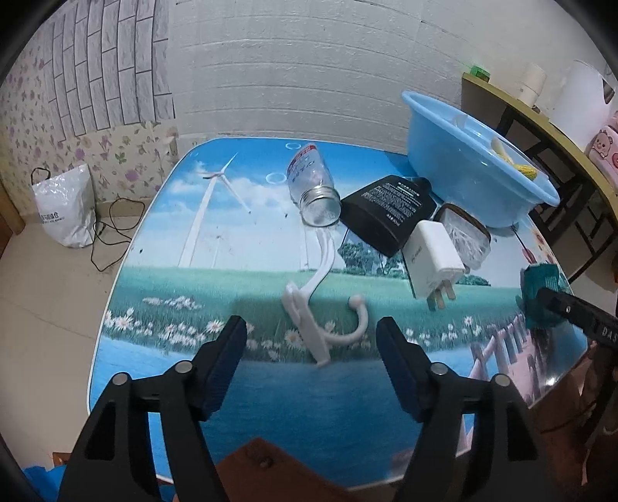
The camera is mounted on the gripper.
Query: Does the camera see the black flat bottle seen at (386,212) at a greater distance than the white hook seen at (311,329)? Format: JSON
Result: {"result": true}
Query: Now determine: the desk seen at (162,278) or the spot at pixel (124,171), which is farther from the camera? Format: JSON
Result: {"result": "spot at pixel (124,171)"}
Query: Depth-wise, the blue basin seen at (464,155) or the white charger seen at (435,259): which comes first? Format: JSON
Result: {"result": "white charger"}
Query: Range to the spot at pixel (359,59)? Measure in centimeters. Format: JSON
Result: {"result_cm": 47.7}
Query: Has the spot at pixel (403,81) got more than 100 cm of space between it and the camera? Format: JSON
Result: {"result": false}
Query: Depth of the spot at pixel (240,329) from the viewer? Measure in centimeters. Format: JSON
Result: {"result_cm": 10.6}
